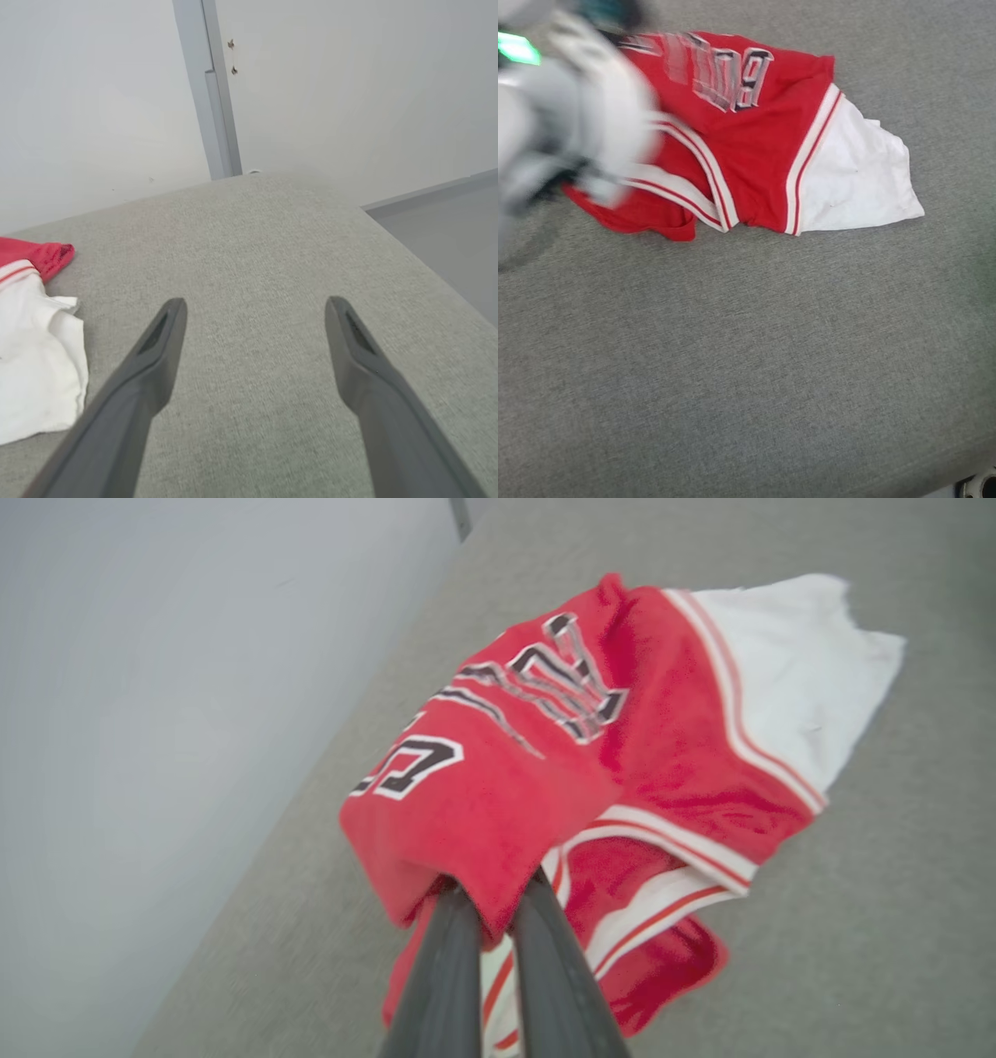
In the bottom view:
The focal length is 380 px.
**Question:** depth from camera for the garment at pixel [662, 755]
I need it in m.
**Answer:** 0.202 m

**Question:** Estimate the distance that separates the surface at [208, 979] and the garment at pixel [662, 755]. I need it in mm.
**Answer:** 315 mm

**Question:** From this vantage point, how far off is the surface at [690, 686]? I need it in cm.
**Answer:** 20.4 cm

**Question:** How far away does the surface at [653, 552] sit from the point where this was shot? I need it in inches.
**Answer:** 13.0 in

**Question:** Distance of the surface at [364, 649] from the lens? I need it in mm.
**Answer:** 431 mm

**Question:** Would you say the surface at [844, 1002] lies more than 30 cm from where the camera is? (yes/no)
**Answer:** no

